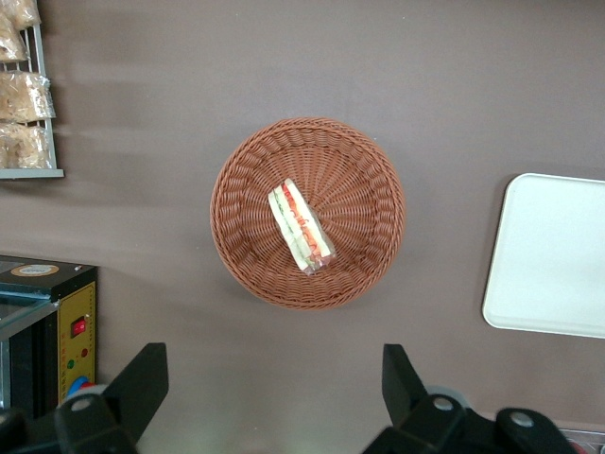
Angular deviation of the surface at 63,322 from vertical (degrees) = 0
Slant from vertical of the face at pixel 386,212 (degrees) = 30
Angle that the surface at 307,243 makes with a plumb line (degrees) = 50
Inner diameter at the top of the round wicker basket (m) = 0.273
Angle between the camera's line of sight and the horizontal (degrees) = 81
